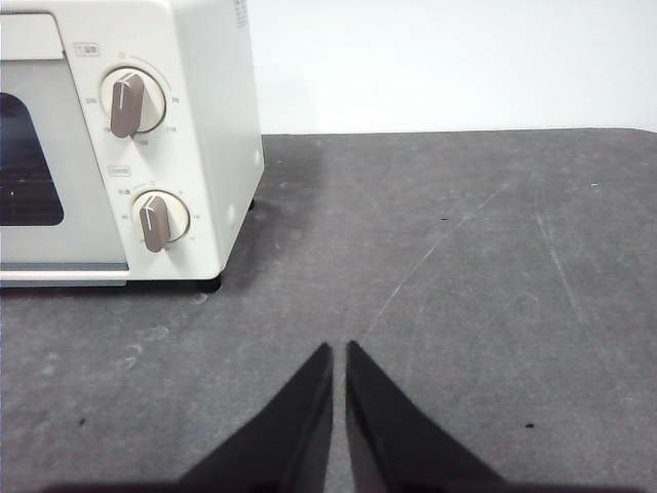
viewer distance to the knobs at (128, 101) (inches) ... 9.8
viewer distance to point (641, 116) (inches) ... 27.8
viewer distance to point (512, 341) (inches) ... 12.4
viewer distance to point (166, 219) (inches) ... 11.8
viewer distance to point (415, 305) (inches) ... 13.7
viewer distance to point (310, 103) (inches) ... 27.2
